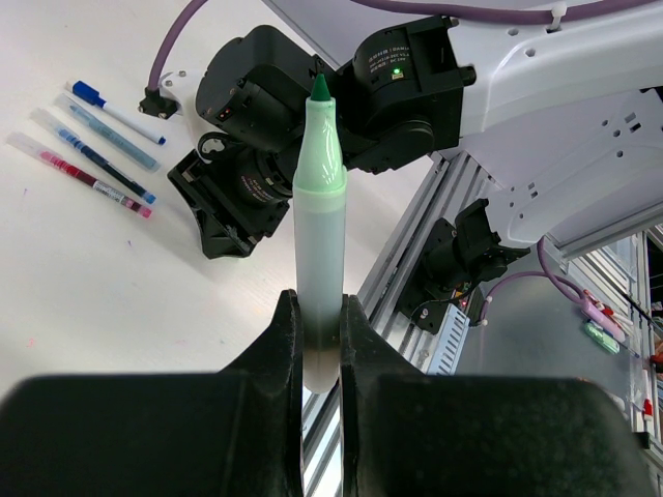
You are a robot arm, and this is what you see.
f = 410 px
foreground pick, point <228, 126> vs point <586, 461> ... point <586, 461>
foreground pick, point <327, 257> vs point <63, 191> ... point <327, 257>
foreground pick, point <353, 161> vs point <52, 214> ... point <353, 161>
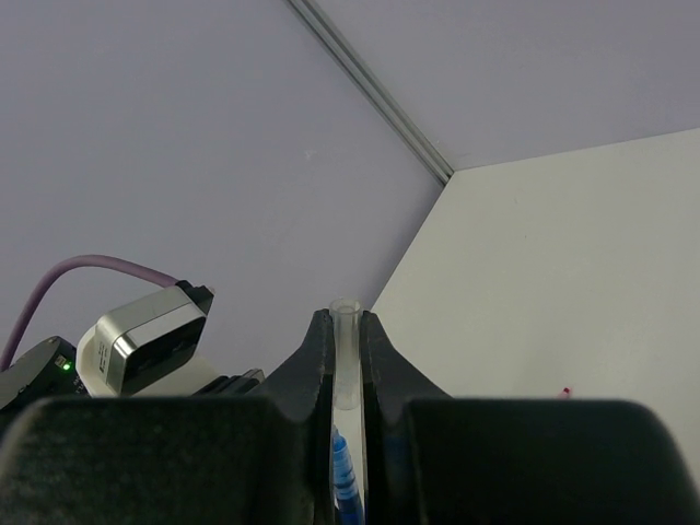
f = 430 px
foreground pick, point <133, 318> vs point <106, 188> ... point <133, 318>
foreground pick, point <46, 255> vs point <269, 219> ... point <46, 255>
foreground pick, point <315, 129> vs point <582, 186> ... point <582, 186>
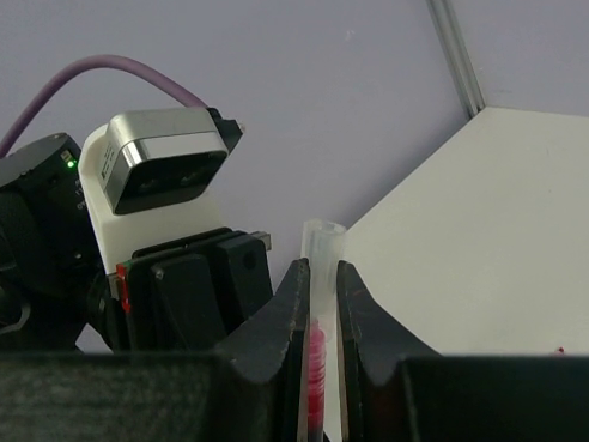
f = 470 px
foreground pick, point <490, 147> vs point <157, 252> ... point <157, 252>
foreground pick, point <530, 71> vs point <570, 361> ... point <570, 361>
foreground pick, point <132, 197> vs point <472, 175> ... point <132, 197>
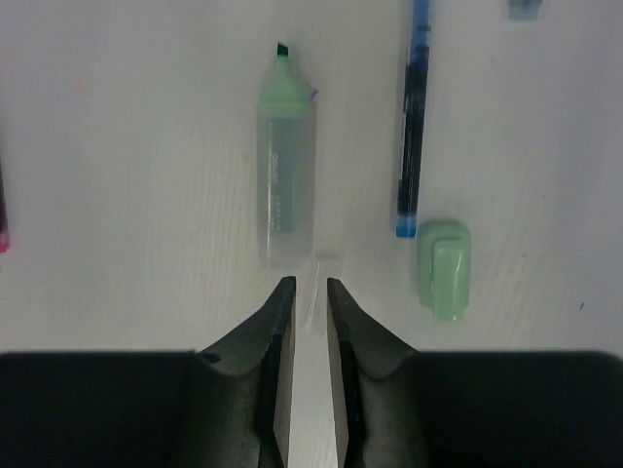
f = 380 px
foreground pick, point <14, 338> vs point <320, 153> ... point <320, 153>
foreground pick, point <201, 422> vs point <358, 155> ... point <201, 422>
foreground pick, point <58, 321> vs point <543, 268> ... point <543, 268>
